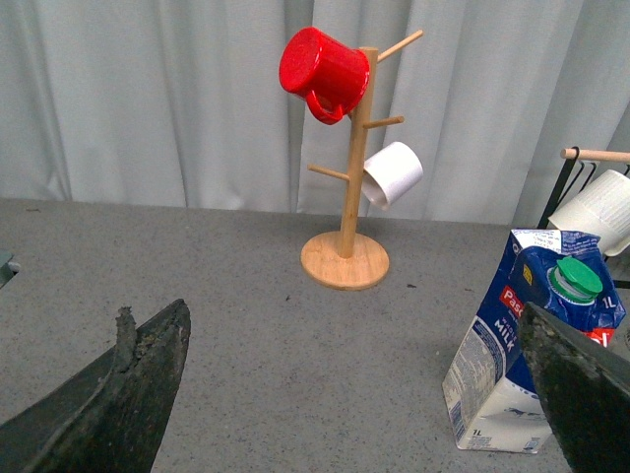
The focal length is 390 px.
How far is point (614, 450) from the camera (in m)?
0.07
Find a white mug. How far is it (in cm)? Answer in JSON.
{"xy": [395, 169], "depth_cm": 49.6}
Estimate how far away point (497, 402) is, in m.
0.31
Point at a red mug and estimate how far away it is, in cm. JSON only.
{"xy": [327, 73], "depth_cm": 37.5}
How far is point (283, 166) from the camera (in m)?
0.65
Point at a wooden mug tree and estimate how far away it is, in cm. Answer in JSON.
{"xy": [345, 260], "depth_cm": 56.4}
